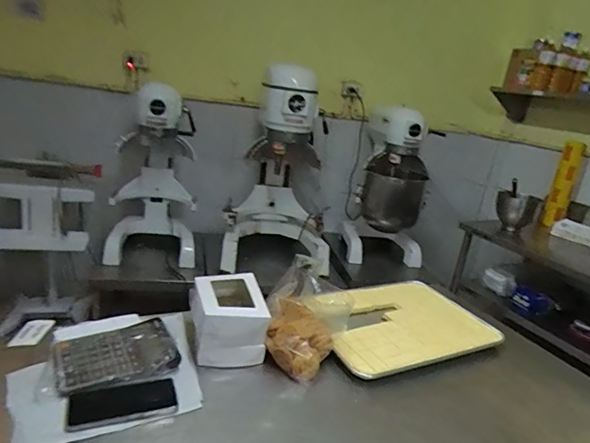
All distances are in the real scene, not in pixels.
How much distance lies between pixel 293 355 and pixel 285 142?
5.134 feet

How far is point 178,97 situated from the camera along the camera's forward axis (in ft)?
6.465

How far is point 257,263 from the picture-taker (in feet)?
7.773

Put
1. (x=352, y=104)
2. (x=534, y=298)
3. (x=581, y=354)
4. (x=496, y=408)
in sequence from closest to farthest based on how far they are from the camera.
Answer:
(x=496, y=408) < (x=581, y=354) < (x=534, y=298) < (x=352, y=104)

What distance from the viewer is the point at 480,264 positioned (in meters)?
2.358

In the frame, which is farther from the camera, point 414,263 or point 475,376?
point 414,263

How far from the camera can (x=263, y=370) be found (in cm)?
86.4

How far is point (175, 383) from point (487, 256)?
1.986 meters

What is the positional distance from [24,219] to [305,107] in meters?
1.413

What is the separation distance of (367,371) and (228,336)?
11.42 inches

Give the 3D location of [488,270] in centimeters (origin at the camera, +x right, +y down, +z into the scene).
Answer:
(104.7, 26.5, 234.7)

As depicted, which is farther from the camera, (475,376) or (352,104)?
(352,104)

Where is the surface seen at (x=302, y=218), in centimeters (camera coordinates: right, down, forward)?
(4.7, -1.7, 261.1)

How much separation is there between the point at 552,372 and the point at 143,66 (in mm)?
1999

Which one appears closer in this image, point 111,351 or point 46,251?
point 111,351

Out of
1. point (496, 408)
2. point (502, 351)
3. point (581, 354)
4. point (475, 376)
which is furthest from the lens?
point (581, 354)

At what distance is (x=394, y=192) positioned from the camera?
8.271 feet

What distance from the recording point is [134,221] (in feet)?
7.369

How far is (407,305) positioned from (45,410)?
0.865m

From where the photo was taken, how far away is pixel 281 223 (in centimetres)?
258.4

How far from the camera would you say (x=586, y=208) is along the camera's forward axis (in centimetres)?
241.9

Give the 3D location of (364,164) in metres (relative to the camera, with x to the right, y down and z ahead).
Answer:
(0.401, -0.325, 2.494)

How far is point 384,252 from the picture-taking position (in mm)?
2677
